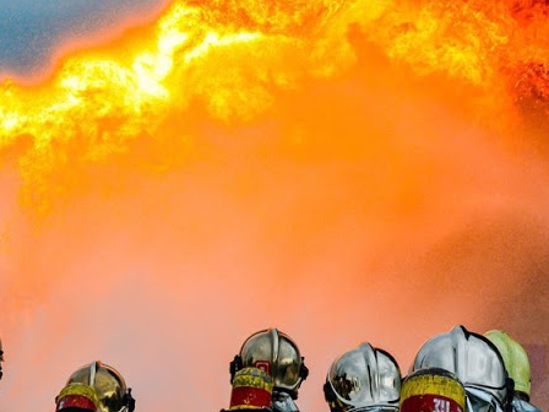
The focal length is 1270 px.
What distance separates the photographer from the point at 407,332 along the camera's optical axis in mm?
20173

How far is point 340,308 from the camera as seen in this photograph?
19.4 m

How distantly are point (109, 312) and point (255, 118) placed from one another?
3.57m

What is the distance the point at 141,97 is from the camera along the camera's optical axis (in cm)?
1746

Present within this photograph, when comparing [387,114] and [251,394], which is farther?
[387,114]

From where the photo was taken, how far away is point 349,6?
1725 centimetres

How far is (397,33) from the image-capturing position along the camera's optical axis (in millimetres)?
17786

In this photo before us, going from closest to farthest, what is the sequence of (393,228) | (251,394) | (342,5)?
(251,394), (342,5), (393,228)

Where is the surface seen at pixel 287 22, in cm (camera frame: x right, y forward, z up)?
(17, 1704, 247)

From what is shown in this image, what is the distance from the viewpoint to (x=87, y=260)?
1851cm

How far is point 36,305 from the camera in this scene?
60.7 ft

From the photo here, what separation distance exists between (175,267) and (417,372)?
1420cm

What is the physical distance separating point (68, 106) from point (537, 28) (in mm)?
6876

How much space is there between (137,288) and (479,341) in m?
13.4

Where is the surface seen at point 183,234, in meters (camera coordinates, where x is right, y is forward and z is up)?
(-1.35, 18.76, -0.43)

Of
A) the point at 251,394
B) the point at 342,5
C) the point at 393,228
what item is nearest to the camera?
the point at 251,394

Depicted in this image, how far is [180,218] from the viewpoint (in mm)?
18839

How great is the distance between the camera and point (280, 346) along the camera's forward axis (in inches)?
330

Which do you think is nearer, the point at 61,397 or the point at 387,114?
the point at 61,397

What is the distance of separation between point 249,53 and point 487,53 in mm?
3577

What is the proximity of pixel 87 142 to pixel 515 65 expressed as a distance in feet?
21.4

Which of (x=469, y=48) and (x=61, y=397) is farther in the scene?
(x=469, y=48)

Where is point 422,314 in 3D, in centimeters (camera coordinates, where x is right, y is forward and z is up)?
(249, 2138, -183)
